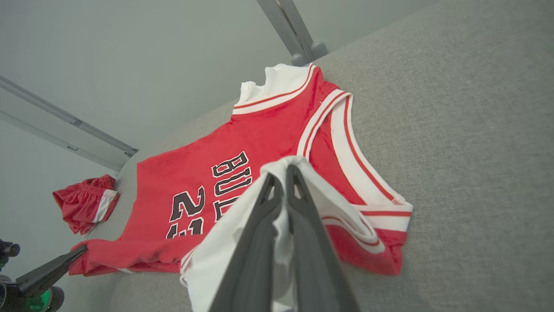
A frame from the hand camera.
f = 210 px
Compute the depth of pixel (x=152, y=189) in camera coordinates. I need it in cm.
37.6
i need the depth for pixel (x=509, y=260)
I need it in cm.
11.6
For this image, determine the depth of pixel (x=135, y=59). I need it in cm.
67.9
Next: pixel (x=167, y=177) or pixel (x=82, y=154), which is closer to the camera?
pixel (x=167, y=177)
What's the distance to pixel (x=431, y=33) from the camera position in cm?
23.4
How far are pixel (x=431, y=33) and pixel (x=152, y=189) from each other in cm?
46.4
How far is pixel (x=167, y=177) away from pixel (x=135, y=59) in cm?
53.7
